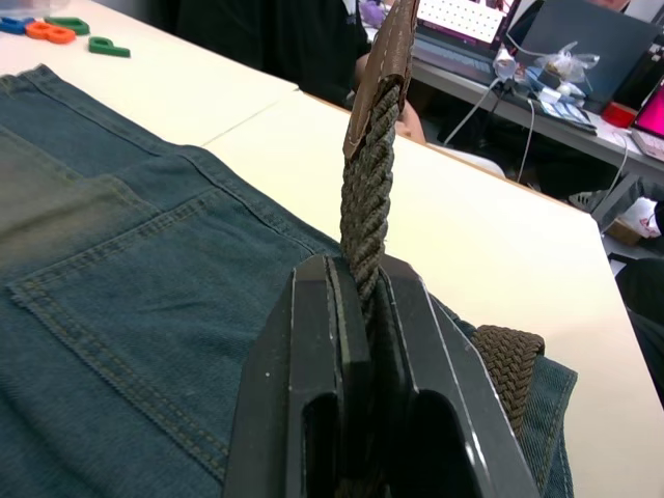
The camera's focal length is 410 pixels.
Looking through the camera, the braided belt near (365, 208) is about 0.079 m away.
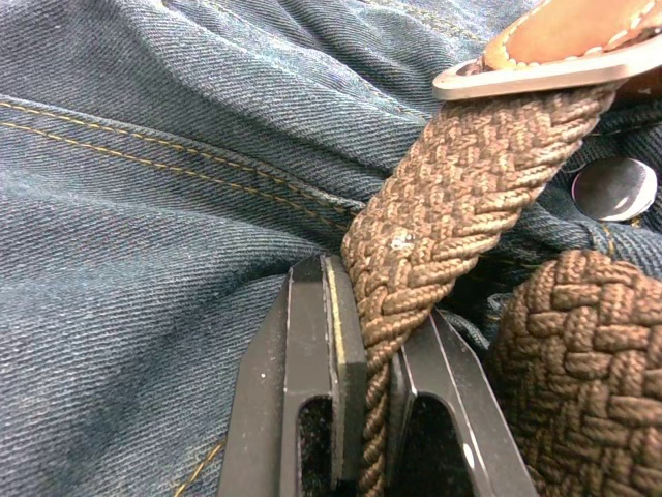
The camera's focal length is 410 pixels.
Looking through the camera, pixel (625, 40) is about 0.059 m away.
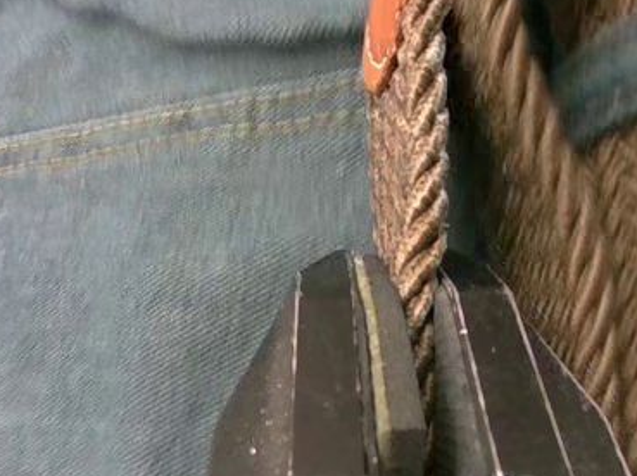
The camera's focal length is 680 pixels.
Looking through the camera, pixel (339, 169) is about 0.135 m away.
